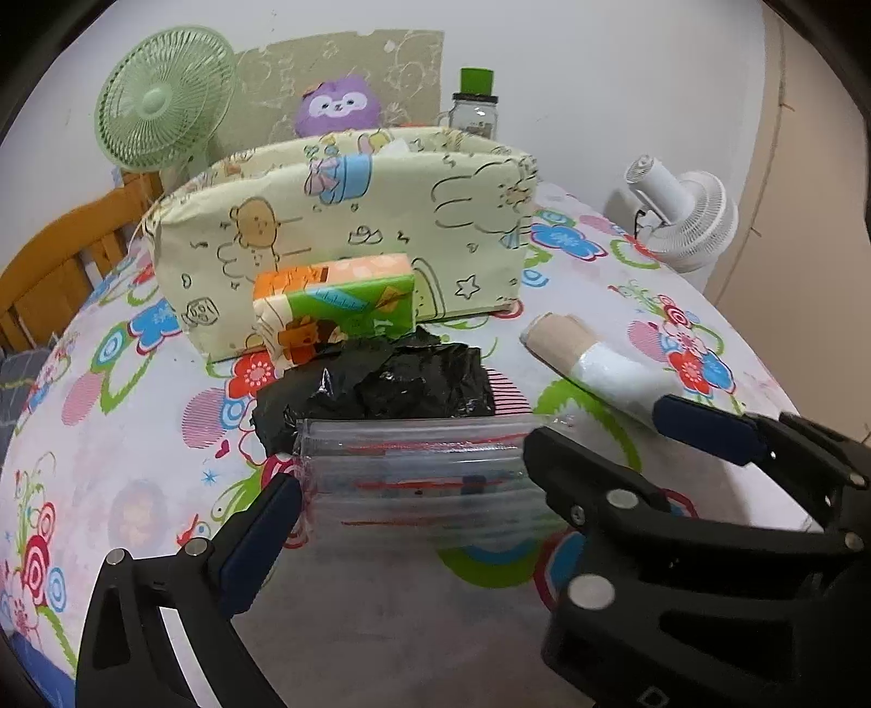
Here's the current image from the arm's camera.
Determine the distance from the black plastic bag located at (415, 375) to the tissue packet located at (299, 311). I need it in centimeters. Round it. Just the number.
6
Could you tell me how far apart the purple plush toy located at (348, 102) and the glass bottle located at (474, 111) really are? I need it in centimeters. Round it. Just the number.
20
